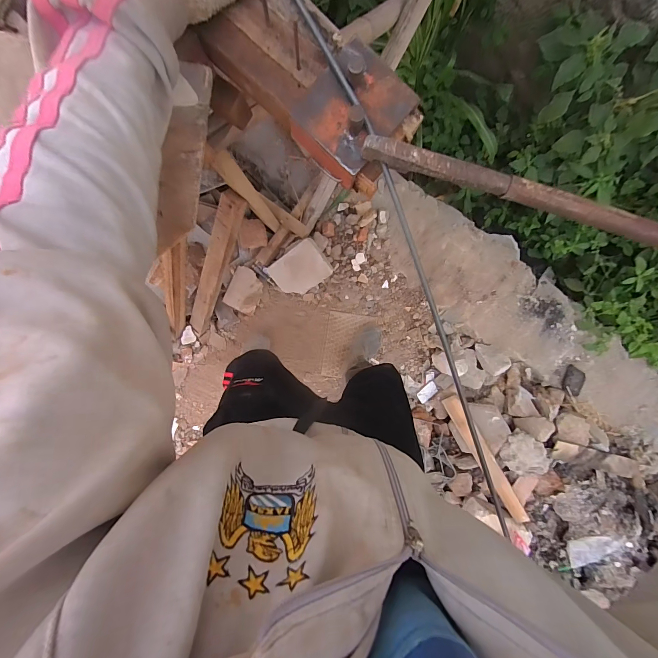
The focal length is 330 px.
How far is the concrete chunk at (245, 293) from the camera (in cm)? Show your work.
Opposite edges: (253, 270), (235, 310)
Actual span ≈ 17.0 cm
Span in the image = sqrt((253 - 235)^2 + (310 - 270)^2) = 44 px
Distance from the camera = focal length * actual span / span in the image = 330 * 17.0 / 44 = 127.5 cm
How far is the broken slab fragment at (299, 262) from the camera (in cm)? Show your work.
Opposite edges: (278, 288), (322, 252)
Actual span ≈ 21.2 cm
Span in the image = sqrt((322 - 278)^2 + (288 - 252)^2) = 57 px
Distance from the camera = focal length * actual span / span in the image = 330 * 21.2 / 57 = 122.7 cm
